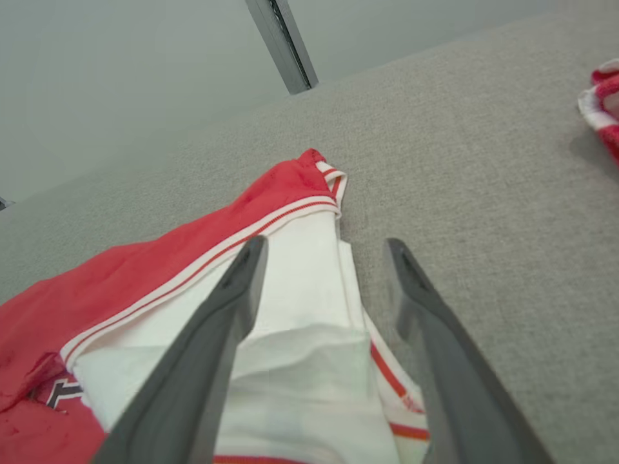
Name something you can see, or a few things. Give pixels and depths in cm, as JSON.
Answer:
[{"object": "sleeve", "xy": [311, 271], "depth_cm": 15.1}]

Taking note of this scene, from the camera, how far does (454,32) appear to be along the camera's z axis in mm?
514

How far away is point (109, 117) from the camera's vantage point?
71.2 cm

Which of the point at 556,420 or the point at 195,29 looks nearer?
the point at 556,420

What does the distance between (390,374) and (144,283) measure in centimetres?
15.2

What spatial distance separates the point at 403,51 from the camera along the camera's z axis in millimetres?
550

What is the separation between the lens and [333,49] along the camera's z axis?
56.5 centimetres

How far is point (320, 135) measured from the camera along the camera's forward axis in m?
0.25

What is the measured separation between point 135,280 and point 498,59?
0.991 feet

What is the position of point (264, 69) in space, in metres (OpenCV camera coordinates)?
(-0.086, -0.309, 0.599)

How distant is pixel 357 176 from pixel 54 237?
317 millimetres

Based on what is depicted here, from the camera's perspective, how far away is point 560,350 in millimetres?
104

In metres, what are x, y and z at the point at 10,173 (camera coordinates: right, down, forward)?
(-0.826, -0.161, 0.887)

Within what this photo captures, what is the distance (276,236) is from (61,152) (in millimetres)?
892

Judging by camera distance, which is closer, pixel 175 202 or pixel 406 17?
pixel 175 202

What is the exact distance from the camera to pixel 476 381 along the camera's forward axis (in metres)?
0.06

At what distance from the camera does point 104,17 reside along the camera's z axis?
22.02 inches
